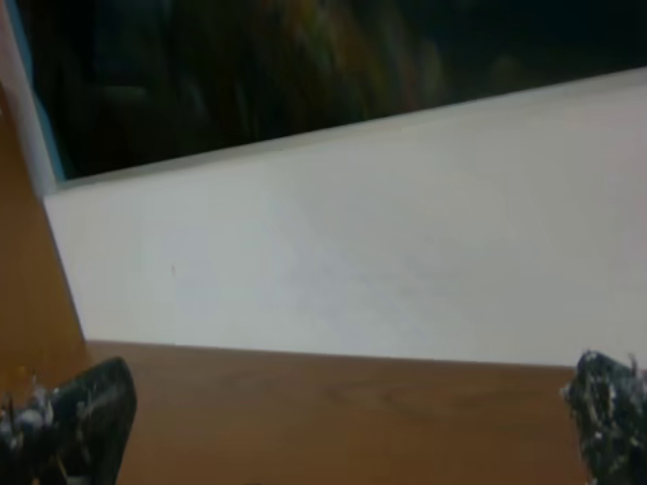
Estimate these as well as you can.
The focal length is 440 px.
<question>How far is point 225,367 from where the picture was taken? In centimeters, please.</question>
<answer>76.5 centimeters</answer>
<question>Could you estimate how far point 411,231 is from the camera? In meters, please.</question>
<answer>0.606 meters</answer>
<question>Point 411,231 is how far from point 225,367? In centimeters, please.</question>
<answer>40.5 centimeters</answer>
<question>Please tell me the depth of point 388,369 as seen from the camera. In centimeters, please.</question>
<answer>65.3 centimeters</answer>
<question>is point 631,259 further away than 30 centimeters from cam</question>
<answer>yes</answer>
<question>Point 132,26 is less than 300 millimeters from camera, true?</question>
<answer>no</answer>
